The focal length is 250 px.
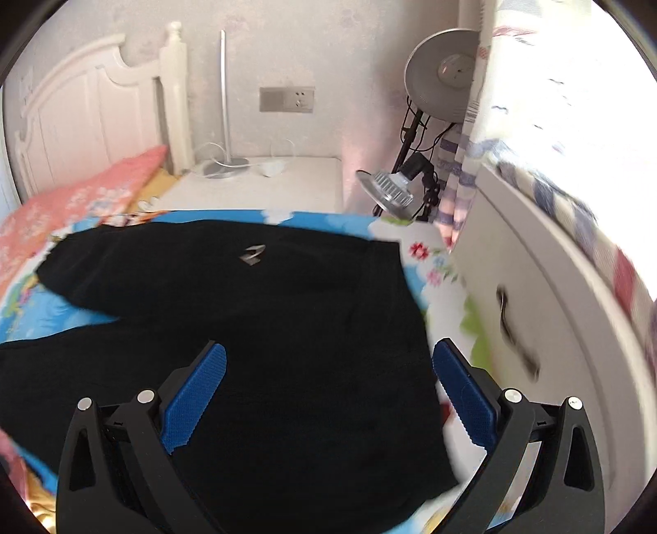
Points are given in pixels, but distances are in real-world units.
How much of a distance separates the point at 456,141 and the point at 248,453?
75.0 cm

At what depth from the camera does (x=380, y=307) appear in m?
0.28

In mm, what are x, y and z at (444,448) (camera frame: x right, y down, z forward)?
(110, 165, 180)

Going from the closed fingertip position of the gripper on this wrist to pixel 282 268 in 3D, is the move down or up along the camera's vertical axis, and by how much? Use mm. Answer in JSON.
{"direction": "up", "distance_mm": 43}

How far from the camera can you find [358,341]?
25.4 cm

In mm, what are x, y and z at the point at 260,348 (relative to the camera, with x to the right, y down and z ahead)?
(-67, 74, 238)

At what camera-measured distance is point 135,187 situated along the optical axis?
56.6 cm

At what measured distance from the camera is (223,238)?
1.207 ft

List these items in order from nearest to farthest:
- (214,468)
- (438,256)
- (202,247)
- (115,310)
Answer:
(214,468) < (115,310) < (202,247) < (438,256)

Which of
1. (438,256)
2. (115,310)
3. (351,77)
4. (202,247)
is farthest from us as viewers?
(351,77)

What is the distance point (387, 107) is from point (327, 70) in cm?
21.8

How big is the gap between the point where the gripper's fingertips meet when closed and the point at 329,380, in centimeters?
11.4

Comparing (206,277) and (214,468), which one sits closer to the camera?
(214,468)

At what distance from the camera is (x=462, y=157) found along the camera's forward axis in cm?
39.0

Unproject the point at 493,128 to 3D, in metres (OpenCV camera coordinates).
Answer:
(0.244, -0.216, 0.272)

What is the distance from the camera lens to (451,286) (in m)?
0.35

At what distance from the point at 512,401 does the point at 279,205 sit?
1.796ft

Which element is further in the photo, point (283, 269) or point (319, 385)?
point (283, 269)

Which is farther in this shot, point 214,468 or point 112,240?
point 112,240

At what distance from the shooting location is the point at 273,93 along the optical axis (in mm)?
626

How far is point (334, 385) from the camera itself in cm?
22.1

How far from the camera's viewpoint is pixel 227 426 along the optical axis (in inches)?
7.25

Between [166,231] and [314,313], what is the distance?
0.31 metres

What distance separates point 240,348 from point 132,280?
0.678 feet

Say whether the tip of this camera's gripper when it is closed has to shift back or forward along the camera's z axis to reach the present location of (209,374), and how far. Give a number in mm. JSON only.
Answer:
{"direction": "back", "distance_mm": 38}

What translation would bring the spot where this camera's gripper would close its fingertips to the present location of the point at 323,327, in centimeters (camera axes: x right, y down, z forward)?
(-0.7, 1.9, 13.1)
